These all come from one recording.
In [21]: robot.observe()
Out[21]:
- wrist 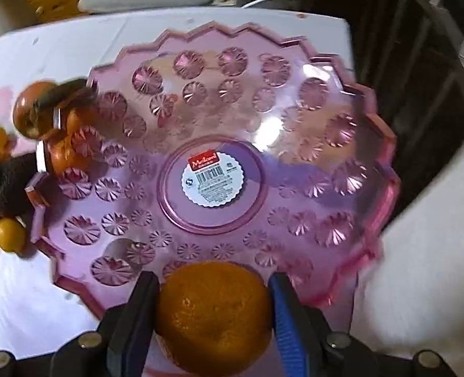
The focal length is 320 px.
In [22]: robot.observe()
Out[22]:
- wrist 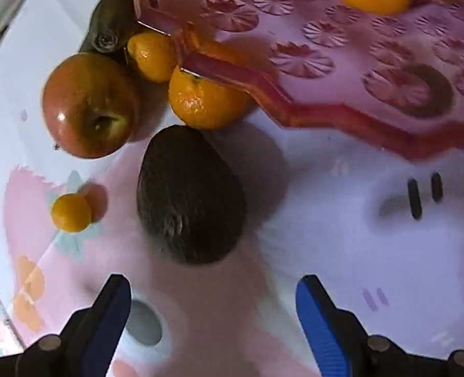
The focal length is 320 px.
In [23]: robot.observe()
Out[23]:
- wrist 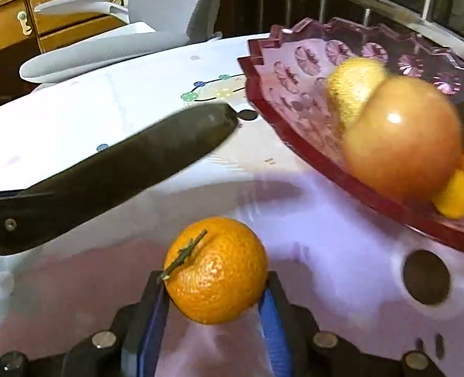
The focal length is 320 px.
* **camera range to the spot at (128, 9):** 72.6 cm.
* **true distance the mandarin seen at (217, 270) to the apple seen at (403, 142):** 9.3 cm.
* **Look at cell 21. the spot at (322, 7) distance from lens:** 72.9 cm.
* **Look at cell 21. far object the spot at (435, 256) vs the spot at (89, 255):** The spot at (89, 255).
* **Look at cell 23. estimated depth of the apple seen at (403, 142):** 11.9 cm.
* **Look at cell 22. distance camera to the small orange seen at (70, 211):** 21.1 cm.
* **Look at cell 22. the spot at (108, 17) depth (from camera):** 11.5 cm.
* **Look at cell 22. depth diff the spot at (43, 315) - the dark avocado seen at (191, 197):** 13.4 cm.
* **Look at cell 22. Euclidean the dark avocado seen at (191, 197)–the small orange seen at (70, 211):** 12.2 cm.
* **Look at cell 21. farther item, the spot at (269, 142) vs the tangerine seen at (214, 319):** The spot at (269, 142).
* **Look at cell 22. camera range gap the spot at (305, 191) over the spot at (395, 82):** 6.2 cm.
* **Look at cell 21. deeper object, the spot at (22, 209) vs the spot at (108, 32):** The spot at (108, 32).
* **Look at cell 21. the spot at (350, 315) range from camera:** 21.4 cm.
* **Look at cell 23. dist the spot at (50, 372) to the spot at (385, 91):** 16.2 cm.
